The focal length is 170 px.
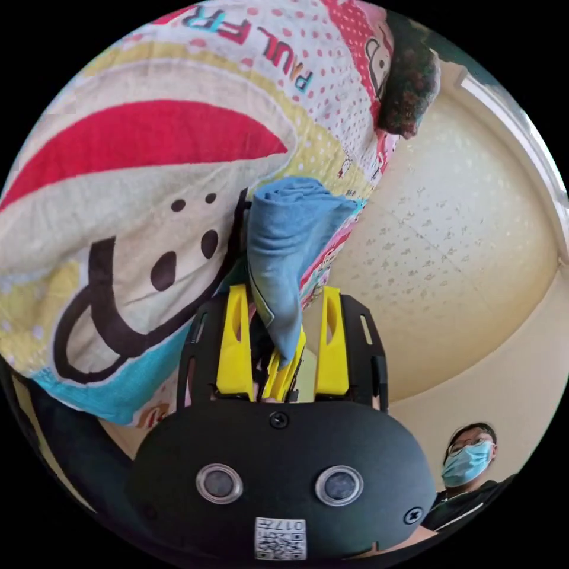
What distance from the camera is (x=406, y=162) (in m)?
0.82

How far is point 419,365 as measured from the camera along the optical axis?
4.947ft

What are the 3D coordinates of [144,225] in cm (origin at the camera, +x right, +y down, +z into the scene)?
(-8.8, -4.0, 7.6)

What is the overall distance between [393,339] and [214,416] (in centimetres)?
201.3

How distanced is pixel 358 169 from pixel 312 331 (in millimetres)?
1848

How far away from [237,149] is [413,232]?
1.48 m

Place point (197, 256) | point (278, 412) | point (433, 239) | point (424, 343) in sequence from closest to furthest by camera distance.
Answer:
point (278, 412) < point (197, 256) < point (433, 239) < point (424, 343)

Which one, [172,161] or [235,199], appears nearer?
[172,161]

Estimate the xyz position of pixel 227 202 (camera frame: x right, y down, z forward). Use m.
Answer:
(-0.053, -0.078, 0.132)

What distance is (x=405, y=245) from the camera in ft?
3.78

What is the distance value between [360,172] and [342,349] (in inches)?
24.93

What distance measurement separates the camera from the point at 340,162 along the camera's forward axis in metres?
0.29

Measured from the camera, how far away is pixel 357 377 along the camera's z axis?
0.214ft

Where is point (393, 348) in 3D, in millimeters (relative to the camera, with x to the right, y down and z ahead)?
(1215, 674, 1620)

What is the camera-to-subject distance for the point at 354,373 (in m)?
0.07

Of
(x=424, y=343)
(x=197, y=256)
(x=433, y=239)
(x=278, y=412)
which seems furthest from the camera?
(x=424, y=343)

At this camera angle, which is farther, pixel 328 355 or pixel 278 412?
pixel 328 355

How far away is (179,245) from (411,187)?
1.49m

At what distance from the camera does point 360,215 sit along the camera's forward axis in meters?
1.23

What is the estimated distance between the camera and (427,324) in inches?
51.59

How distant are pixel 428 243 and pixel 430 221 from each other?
0.613 ft

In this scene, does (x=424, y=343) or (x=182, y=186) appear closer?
(x=182, y=186)

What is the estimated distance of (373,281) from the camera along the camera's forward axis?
1.44 meters
